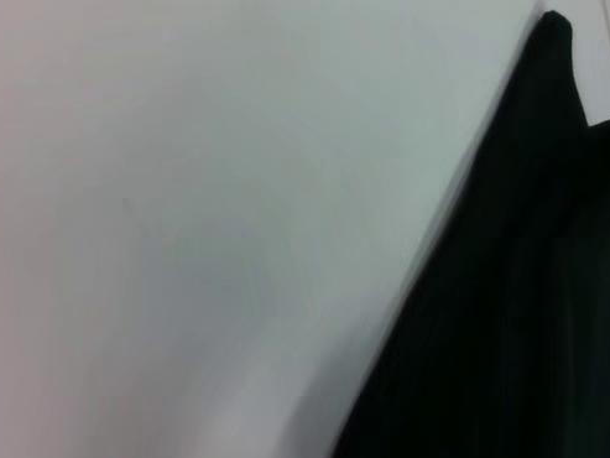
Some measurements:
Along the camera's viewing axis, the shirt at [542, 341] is 0.221 m out.
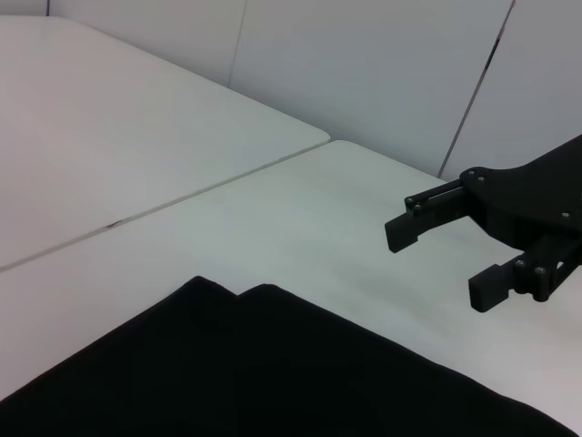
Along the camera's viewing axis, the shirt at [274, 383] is 0.327 m out.
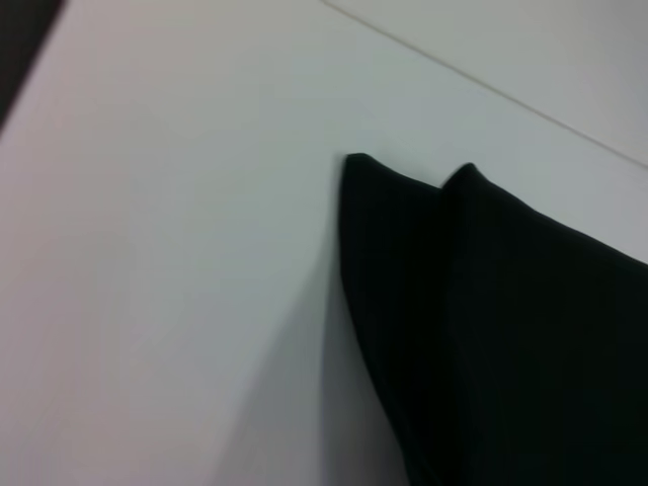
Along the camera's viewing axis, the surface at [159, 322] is 0.222 m out.
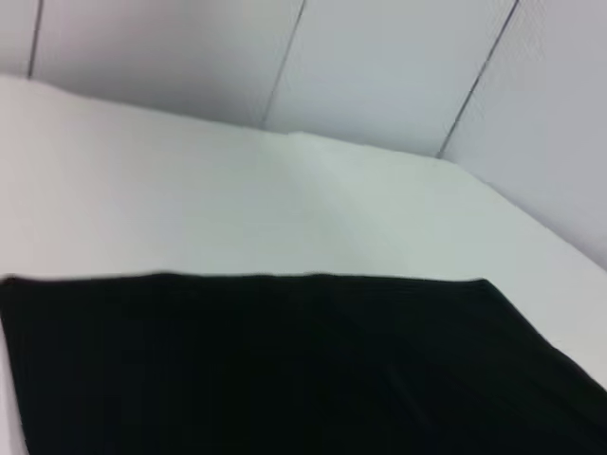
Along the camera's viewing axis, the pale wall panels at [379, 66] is 0.944 m out.
